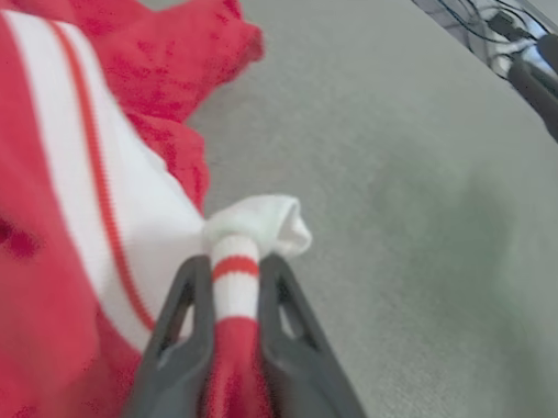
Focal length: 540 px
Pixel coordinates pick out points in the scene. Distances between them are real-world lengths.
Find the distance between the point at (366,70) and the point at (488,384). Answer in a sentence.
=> I'd say 205 mm.
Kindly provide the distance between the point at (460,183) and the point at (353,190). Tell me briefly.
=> Estimated: 99 mm.
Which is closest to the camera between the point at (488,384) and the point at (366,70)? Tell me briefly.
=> Going with the point at (488,384).
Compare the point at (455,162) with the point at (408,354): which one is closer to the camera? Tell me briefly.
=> Looks like the point at (408,354).
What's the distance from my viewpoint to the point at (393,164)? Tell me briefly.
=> Roughly 332 mm from the viewpoint.
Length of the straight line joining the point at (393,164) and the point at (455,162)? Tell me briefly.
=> About 62 mm apart.
